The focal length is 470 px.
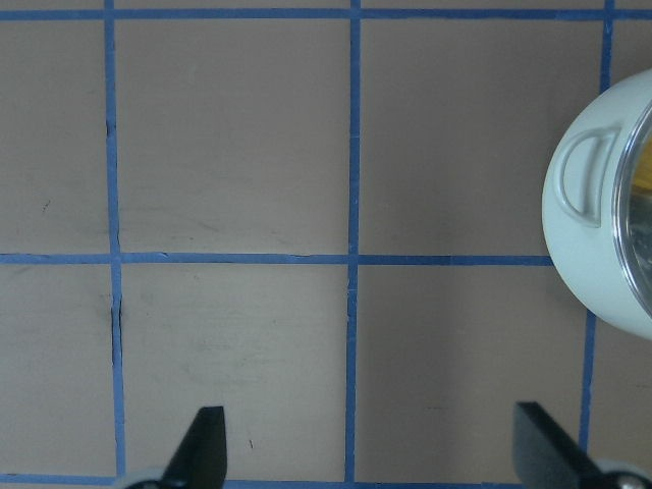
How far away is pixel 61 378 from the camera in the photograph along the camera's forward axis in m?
0.490

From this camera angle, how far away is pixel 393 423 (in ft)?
1.598

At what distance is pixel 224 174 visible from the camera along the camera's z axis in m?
0.470

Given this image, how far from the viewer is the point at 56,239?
0.478 metres

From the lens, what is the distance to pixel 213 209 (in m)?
0.473

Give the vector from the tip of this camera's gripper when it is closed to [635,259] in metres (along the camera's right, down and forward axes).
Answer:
(0.207, -0.047, 0.177)

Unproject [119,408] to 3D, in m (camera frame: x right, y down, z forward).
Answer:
(-0.220, 0.172, 0.491)

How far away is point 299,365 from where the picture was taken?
484mm

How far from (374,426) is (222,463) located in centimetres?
37.6

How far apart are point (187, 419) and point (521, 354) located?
350mm

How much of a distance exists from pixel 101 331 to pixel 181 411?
0.117m

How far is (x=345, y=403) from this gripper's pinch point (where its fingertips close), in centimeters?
34.3

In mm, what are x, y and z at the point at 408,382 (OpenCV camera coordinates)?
(80, 143, 483)

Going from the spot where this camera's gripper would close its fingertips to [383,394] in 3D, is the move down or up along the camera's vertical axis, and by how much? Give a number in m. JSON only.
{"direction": "down", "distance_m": 0.097}

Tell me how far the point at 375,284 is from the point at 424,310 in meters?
0.056

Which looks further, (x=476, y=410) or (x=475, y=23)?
(x=476, y=410)

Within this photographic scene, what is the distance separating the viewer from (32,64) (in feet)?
1.525

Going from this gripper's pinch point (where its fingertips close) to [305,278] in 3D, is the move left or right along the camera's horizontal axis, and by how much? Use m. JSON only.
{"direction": "left", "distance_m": 0.037}

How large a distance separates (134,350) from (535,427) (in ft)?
1.458

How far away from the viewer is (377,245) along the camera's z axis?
473mm

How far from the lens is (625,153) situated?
1.083 feet

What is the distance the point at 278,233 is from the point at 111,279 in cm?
17.8

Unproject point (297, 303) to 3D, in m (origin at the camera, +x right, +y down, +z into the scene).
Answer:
(-0.033, 0.060, 0.479)
